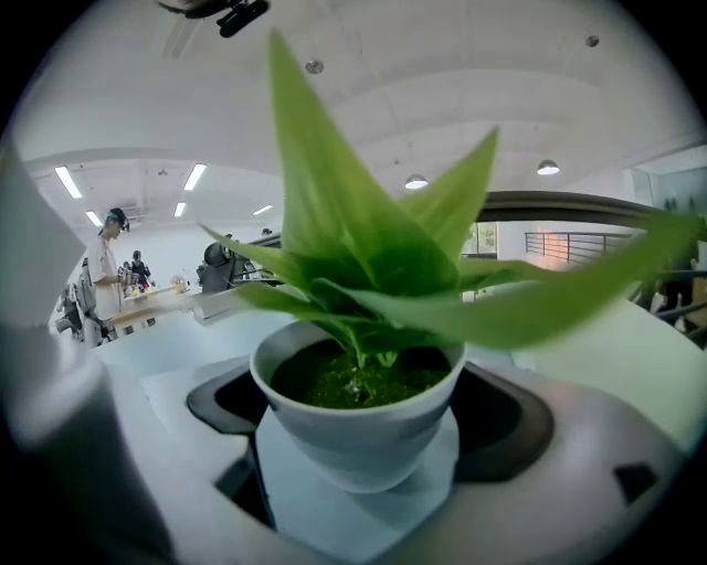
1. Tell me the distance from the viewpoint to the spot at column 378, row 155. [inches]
155.7 inches or so.
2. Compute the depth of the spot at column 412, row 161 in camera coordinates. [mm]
About 4217 millimeters.
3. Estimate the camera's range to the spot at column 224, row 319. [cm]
Roughly 39.9 centimeters.
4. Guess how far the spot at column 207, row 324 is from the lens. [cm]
The spot at column 207, row 324 sits about 36.0 centimeters away.
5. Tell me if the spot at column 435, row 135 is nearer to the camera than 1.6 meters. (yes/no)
No.
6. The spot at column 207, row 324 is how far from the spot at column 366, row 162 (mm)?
The distance is about 5311 millimeters.
